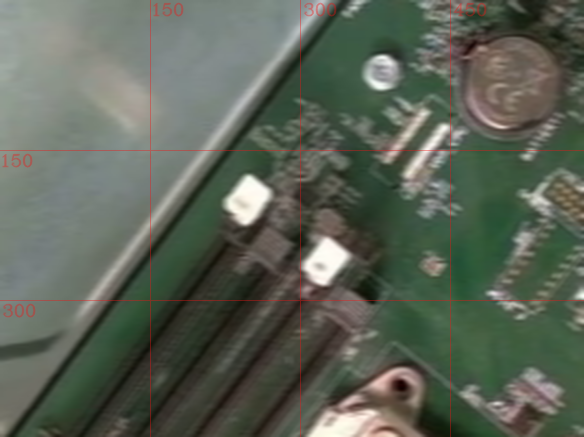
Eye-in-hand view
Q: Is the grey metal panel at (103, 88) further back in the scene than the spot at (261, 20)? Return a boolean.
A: False
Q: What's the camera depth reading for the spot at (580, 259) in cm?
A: 18.6
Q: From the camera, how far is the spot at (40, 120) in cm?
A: 12.2
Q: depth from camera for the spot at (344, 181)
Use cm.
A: 19.5
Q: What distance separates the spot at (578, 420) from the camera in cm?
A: 18.3
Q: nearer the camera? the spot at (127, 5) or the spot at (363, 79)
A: spot at (127, 5)
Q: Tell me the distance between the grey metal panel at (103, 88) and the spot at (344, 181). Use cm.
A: 7.4
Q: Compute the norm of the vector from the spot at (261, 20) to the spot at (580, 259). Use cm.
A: 8.5
